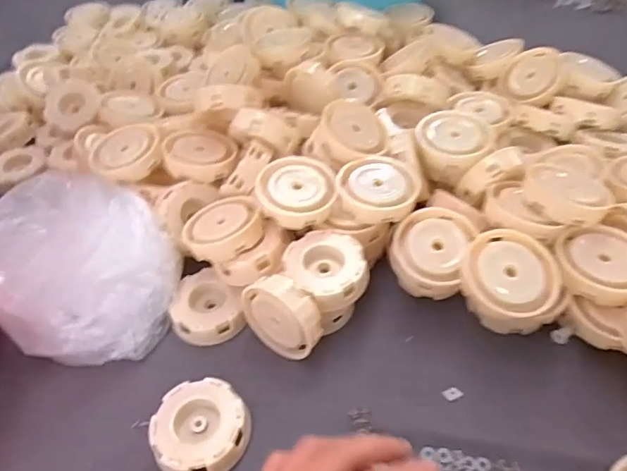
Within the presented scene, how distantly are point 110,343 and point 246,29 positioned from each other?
0.401 meters

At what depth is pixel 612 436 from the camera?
340 millimetres

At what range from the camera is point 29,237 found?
1.189 ft

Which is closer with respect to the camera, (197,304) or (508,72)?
(197,304)

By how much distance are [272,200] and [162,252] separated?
0.102 metres

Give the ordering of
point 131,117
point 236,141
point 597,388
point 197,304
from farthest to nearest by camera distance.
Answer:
1. point 131,117
2. point 236,141
3. point 197,304
4. point 597,388

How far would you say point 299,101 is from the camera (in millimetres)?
534

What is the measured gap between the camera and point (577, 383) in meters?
0.365

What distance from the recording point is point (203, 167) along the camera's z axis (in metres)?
0.453

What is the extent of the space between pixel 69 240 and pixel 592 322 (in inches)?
15.59

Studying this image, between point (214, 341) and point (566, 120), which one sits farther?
point (566, 120)

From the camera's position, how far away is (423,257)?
39.1 cm

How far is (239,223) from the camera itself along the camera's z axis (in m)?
0.411

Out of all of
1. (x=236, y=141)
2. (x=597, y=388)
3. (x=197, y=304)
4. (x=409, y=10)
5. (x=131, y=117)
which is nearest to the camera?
(x=597, y=388)

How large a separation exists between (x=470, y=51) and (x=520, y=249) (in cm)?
32.5

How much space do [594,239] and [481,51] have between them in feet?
1.004

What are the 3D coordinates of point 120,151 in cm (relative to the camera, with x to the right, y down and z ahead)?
(-18.0, -7.8, 46.0)

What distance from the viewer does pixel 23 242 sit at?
357 mm

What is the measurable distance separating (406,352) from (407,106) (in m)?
0.271

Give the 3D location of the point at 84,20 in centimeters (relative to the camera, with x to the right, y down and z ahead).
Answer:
(-36.0, -33.7, 77.6)

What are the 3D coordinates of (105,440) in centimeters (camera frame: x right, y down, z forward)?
(-14.9, 14.7, 35.4)

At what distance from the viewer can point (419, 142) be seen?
455mm
